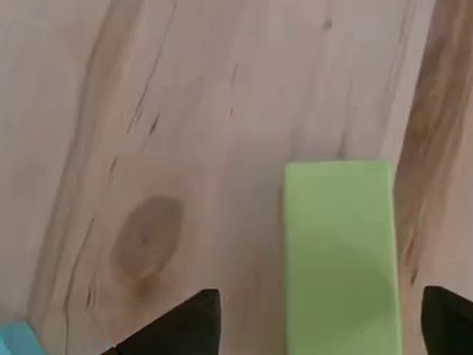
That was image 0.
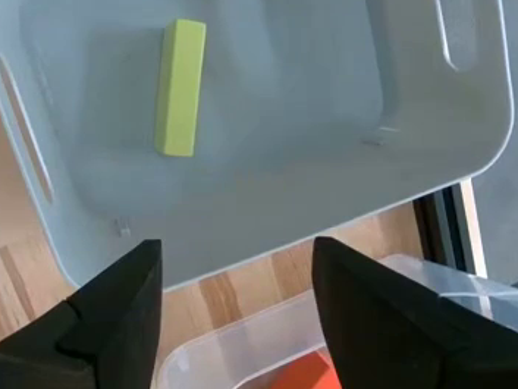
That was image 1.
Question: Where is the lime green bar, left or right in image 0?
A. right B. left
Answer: A

